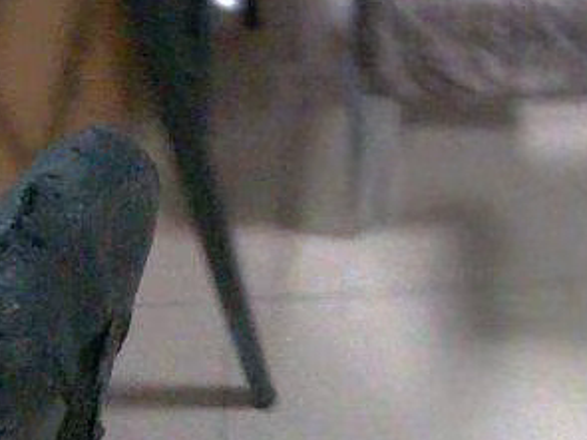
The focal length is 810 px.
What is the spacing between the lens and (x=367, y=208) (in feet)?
3.019

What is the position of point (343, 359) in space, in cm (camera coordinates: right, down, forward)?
(5.5, 14.6, 88.9)

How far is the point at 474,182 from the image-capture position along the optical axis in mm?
979

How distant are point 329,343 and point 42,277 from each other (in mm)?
838

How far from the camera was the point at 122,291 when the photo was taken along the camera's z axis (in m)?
0.092

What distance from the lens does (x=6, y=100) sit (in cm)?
67.3

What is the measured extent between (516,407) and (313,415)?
210mm

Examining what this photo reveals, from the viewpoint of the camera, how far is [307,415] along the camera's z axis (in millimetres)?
868

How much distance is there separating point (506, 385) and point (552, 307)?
0.104 m

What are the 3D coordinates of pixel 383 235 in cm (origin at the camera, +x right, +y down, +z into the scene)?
(10.6, 1.8, 95.3)

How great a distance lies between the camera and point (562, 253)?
3.033 ft

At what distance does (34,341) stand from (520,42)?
2.086 ft

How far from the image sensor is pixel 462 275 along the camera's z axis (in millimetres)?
922

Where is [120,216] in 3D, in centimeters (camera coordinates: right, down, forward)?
(-1.8, -0.1, 8.8)

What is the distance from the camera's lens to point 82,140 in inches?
3.55

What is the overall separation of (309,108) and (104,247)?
3.236 ft

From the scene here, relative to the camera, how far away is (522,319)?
2.925 feet

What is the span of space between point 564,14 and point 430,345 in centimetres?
40.2
